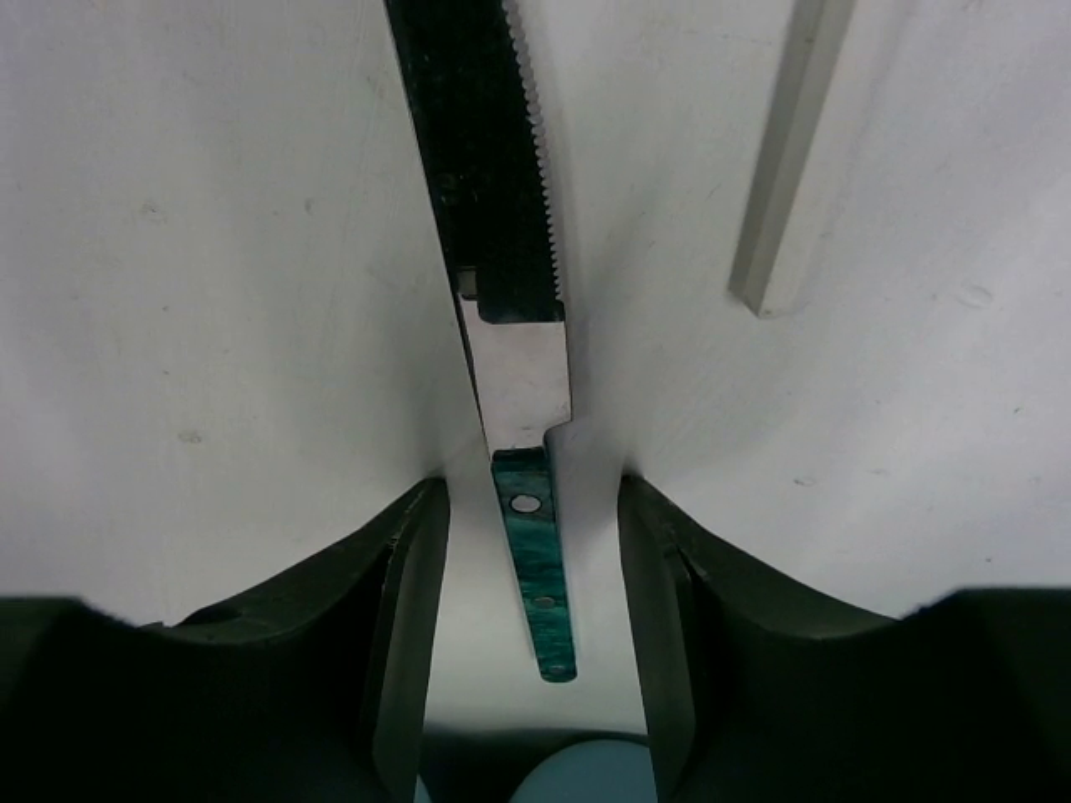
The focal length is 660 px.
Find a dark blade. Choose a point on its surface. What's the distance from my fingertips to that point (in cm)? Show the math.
Where the fingertips would meet: pixel (529, 491), depth ≈ 14.9 cm
Dark blade: pixel (459, 66), depth ≈ 8.1 cm
Forward = object depth - fingertip depth = 8.1 - 14.9 = -6.8 cm
Right of the fingertips ≈ -0.9 cm
Down from the fingertips ≈ -6.2 cm
Straight-line distance = sqrt(forward^2 + right^2 + down^2) = sqrt((-6.8)^2 + (-0.9)^2 + (-6.2)^2) = 9.2 cm
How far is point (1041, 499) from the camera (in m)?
0.148
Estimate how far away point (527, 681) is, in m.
0.231
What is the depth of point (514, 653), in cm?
21.3
